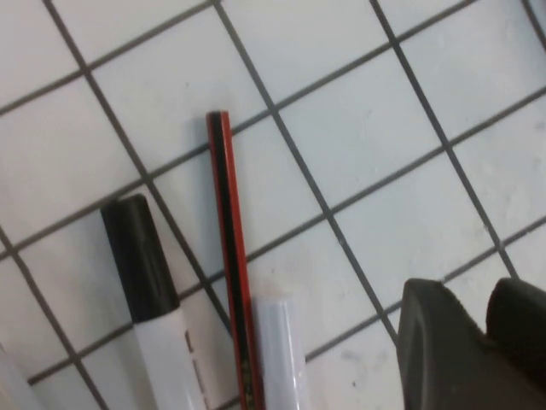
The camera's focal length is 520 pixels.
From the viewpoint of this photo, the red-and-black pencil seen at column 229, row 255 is 16.7 cm away.
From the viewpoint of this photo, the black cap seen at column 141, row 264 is 15.7 cm away.
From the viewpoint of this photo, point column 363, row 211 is 17.7 cm away.
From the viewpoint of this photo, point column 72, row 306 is 16.8 cm away.
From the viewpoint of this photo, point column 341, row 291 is 17.7 cm away.
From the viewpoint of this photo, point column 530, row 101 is 18.2 cm away.
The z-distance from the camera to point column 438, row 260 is 18.0 cm.
